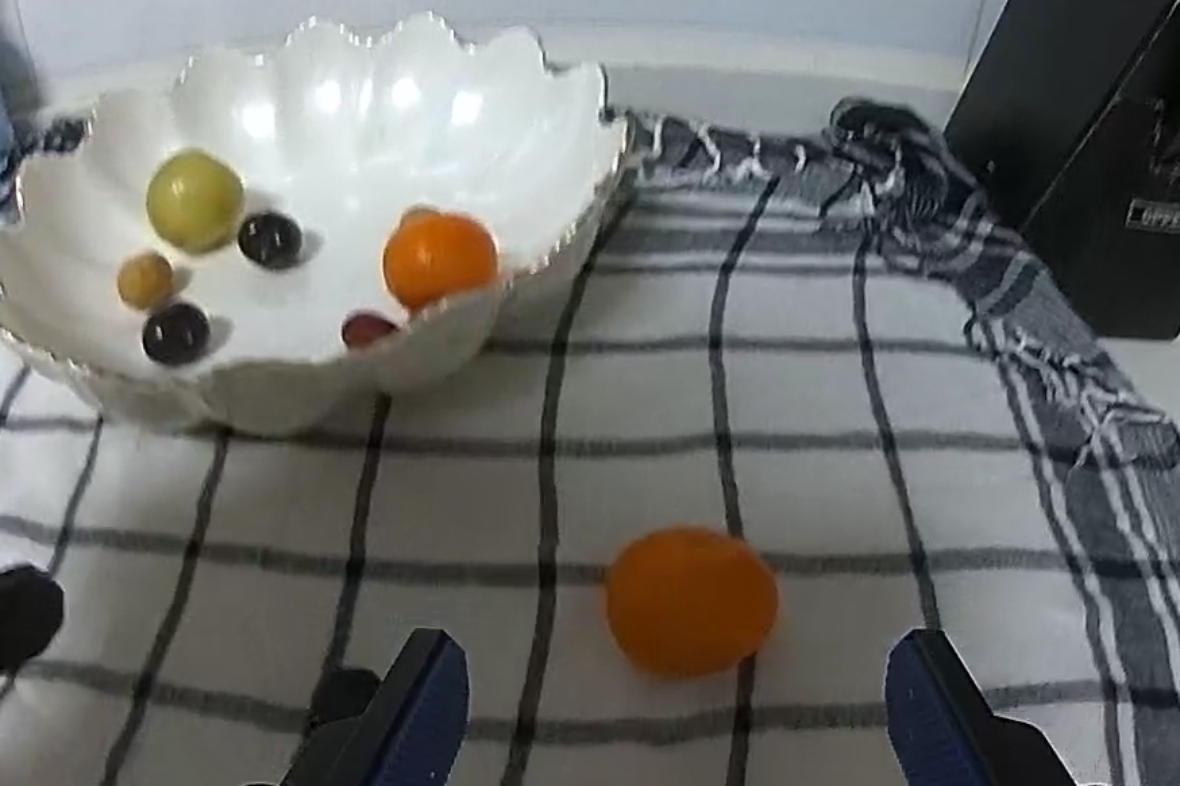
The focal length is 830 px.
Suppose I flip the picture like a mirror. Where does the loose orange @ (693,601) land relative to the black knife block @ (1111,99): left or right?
right
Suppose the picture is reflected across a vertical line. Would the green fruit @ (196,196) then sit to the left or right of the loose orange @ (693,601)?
right
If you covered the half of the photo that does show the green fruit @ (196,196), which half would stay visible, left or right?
right
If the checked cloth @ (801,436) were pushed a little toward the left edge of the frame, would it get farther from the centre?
no
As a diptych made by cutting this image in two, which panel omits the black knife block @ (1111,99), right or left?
left
